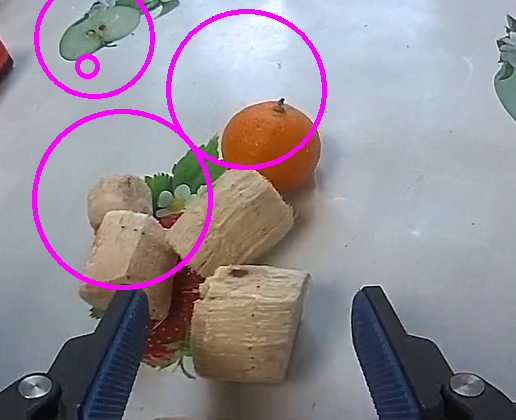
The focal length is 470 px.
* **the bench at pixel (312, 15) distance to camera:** 24 cm
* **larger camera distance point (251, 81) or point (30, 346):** Point (251, 81)
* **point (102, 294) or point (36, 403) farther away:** Point (102, 294)
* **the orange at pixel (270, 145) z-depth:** 16 cm
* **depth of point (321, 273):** 16 cm
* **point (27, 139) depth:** 23 cm
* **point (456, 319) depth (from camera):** 14 cm
